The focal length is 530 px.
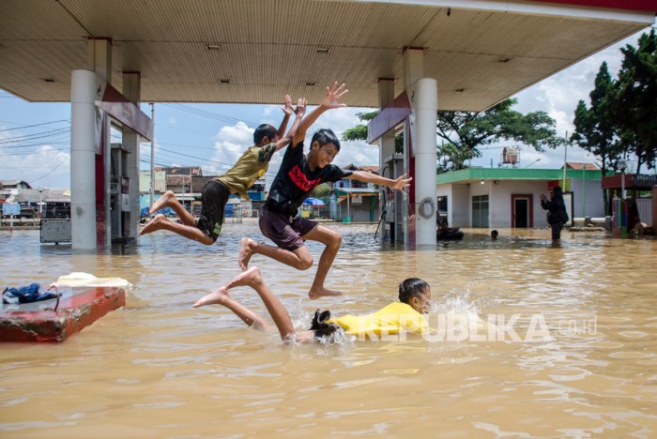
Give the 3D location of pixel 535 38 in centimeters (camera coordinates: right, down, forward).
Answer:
(620, -541, 1575)

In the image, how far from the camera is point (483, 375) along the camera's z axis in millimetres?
3184

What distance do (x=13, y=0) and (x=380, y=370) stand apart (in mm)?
14418

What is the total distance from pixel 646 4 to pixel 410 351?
13.9 metres

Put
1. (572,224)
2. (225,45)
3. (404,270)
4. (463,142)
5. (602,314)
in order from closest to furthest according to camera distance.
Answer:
(602,314), (404,270), (225,45), (572,224), (463,142)

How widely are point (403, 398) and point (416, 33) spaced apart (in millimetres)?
14461

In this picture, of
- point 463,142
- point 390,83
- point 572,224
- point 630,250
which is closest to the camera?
point 630,250

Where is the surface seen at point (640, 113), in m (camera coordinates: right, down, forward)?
(14.05, -4.75, 23.67)

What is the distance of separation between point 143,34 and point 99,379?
14841mm

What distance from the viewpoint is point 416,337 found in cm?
419

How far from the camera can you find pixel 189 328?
4590 millimetres

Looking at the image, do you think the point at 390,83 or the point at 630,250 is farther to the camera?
the point at 390,83

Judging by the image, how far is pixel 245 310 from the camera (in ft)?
14.6

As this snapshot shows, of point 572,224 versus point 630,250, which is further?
point 572,224

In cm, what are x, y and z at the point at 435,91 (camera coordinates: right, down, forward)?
(314, -378, 1551)

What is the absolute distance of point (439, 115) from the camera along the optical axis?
44.2 meters

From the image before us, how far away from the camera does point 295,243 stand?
5.33m

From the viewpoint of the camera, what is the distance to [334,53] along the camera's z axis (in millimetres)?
17672

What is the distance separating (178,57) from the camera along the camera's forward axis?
18.2 meters

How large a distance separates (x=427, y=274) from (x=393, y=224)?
10.5m

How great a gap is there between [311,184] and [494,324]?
220 centimetres

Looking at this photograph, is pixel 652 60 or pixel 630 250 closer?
pixel 630 250

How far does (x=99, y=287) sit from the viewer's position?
220 inches
